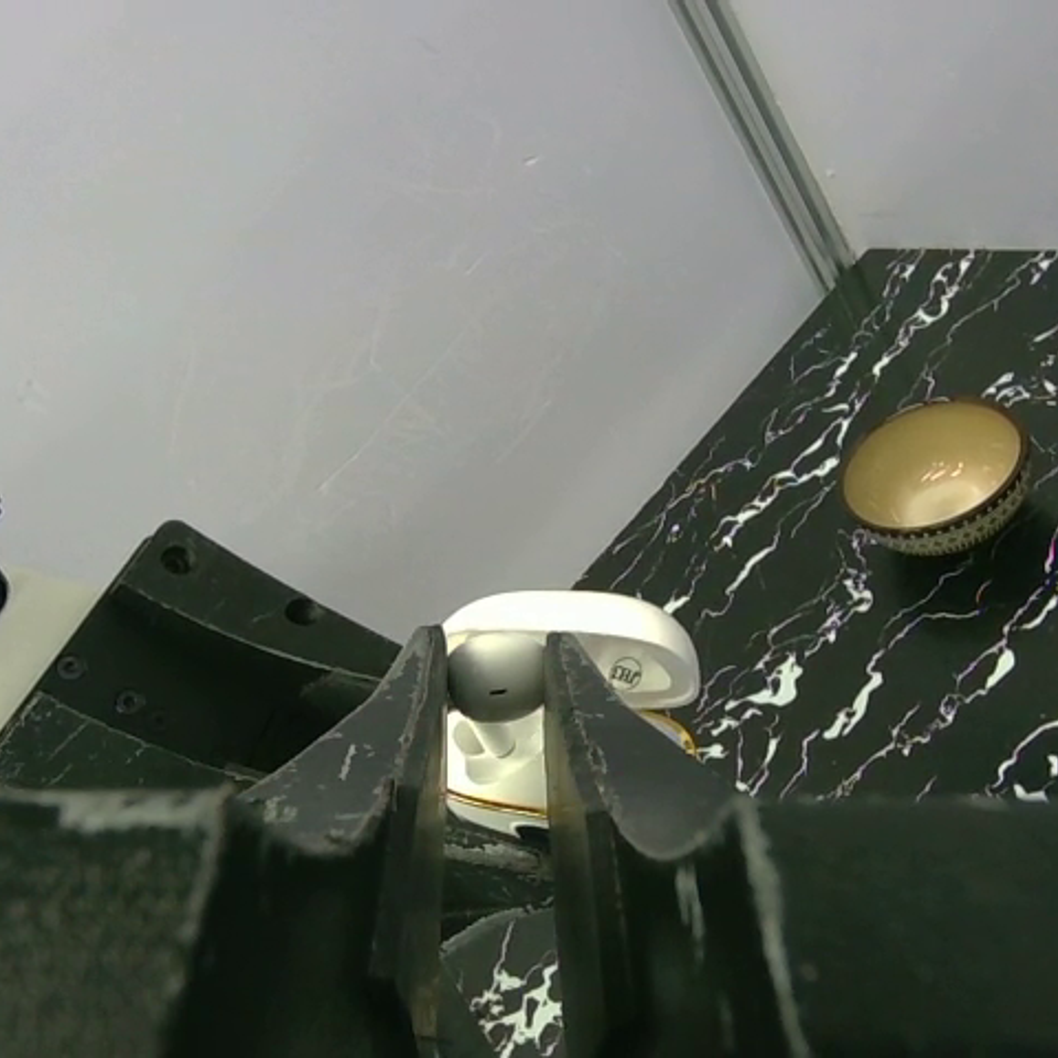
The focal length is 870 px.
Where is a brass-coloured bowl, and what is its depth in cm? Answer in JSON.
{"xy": [937, 479], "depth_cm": 55.8}
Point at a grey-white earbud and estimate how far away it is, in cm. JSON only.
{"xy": [497, 666], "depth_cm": 14.5}
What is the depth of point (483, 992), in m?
0.55
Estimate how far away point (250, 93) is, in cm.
57.6
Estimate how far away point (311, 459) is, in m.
0.67
